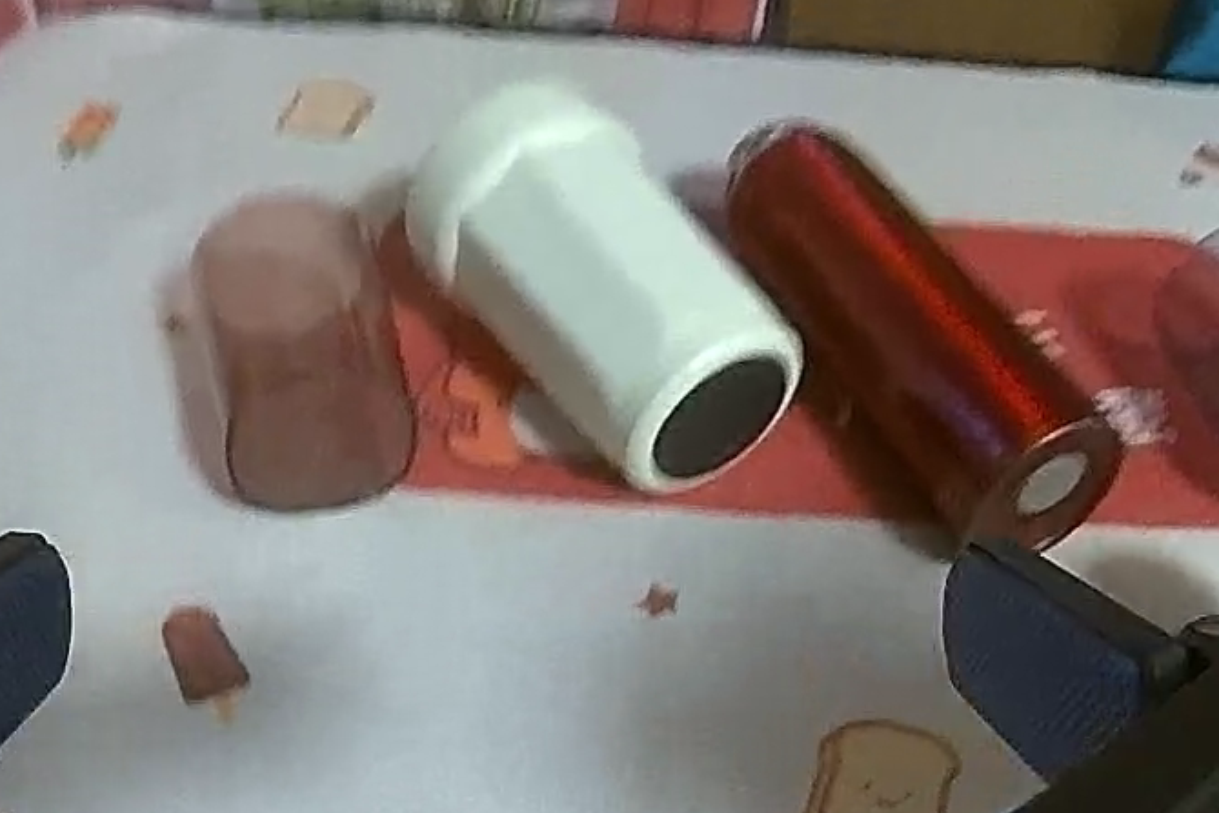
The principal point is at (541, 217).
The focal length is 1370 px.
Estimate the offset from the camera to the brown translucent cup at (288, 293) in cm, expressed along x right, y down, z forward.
(-7.1, 2.2, 44.4)
